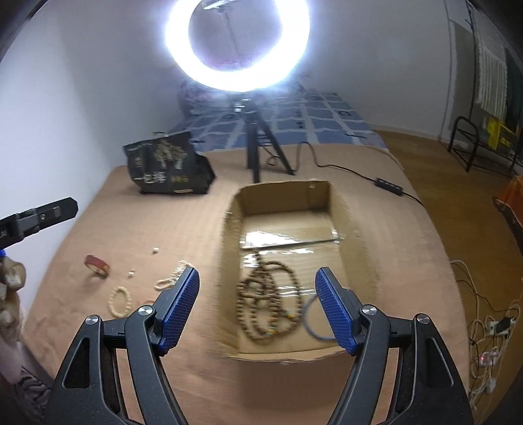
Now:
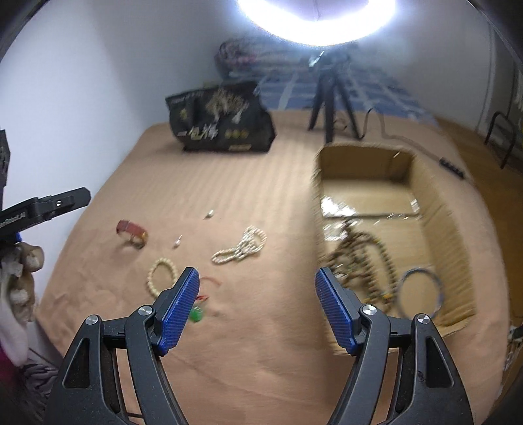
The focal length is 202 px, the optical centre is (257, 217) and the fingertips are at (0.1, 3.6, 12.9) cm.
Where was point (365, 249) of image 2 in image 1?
[272, 276]
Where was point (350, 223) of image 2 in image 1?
[262, 254]
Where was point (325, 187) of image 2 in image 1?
[246, 222]
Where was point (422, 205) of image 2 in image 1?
[339, 230]
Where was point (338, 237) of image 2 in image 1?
[251, 266]
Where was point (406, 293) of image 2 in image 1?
[313, 313]
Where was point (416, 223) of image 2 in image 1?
[334, 248]
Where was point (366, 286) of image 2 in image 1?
[272, 307]
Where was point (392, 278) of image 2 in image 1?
[299, 300]
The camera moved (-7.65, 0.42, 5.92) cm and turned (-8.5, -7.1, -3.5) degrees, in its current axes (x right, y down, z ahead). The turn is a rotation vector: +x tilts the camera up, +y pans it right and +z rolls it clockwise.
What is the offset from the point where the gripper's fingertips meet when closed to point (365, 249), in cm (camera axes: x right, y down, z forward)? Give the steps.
In image 1: (272, 276)
Lens distortion: too large to triangulate
Depth ≈ 22.0 cm
Right of the camera ≈ 13.3 cm
Down from the camera ≈ 3.9 cm
From the fingertips = (right, down, depth) - fingertips = (13.3, 3.9, 22.0) - (0.1, 3.6, 12.9) = (13.2, 0.3, 9.1) cm
Would closing now pinch that exact spot? no
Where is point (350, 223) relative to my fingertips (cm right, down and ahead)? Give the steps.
In image 1: (262, 254)
Lens distortion: too large to triangulate
Depth ≈ 24.8 cm
Right of the camera ≈ 12.4 cm
Down from the camera ≈ 0.9 cm
From the fingertips = (right, down, depth) - fingertips = (12.4, 0.9, 24.8) - (0.1, 3.6, 12.9) = (12.3, -2.7, 11.9) cm
Would closing now pinch that exact spot? no
